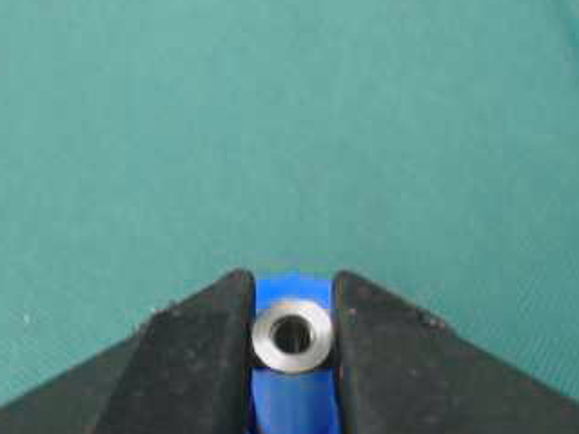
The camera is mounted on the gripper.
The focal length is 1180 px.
1. Tell me how far into the scene the spot at [86, 373] sits, measured from the camera.
A. 0.11 meters
B. 0.05 meters
A
2. Tell me how far into the scene the spot at [331, 39] sits, measured from the camera.
A. 0.27 meters
B. 0.13 meters
C. 0.57 meters
D. 0.06 meters
A
3. Tell me how far into the scene the spot at [307, 327] sits, measured from the camera.
A. 0.14 meters
B. 0.08 meters
A
4. Tell me how far into the scene the spot at [376, 378] sits, measured from the camera.
A. 0.06 meters
B. 0.11 meters
B
5. Tell me how far into the scene the spot at [60, 215] sits, measured from the camera.
A. 0.25 meters
B. 0.44 meters
C. 0.15 meters
A
6. Tell me how far into the scene the spot at [193, 217] sits, measured from the camera.
A. 0.25 meters
B. 0.46 meters
A
7. Along the viewing direction, how far away is the spot at [521, 420]?
A. 0.10 meters
B. 0.07 meters
A
8. how far away is the spot at [376, 378] from the spot at [193, 217]
A. 0.14 meters
B. 0.21 meters
A
